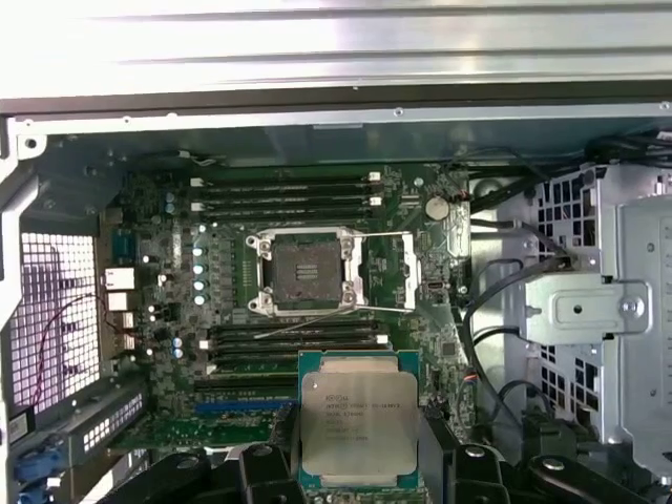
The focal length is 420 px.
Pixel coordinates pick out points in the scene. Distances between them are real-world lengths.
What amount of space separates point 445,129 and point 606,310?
0.168 meters

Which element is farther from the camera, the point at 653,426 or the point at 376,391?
the point at 653,426

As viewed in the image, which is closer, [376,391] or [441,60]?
[376,391]

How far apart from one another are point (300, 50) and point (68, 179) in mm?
230

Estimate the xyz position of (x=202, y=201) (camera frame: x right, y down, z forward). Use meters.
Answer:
(-0.111, -0.048, 0.349)

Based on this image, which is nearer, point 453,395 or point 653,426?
point 653,426

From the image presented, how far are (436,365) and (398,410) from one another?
22.6 centimetres

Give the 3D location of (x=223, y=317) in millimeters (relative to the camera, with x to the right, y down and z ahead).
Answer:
(-97, 52, 362)

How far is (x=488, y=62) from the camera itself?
37.8cm

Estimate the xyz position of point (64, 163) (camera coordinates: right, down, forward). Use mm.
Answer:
(-160, -56, 244)

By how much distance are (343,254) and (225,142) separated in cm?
13.4

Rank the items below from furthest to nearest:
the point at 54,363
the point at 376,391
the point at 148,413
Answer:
1. the point at 148,413
2. the point at 54,363
3. the point at 376,391

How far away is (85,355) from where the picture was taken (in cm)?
30.6

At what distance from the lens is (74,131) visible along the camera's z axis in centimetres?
21.0

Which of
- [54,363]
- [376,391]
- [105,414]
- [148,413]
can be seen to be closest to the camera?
[376,391]

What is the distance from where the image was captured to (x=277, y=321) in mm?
362

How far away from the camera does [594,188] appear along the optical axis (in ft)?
0.944

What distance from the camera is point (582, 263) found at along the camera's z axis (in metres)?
0.303

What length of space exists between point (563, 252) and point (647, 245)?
54mm

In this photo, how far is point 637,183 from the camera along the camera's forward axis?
0.915 feet

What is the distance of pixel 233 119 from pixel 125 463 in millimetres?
280

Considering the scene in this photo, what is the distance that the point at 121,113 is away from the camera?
209 mm

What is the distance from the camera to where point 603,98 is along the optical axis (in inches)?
8.29
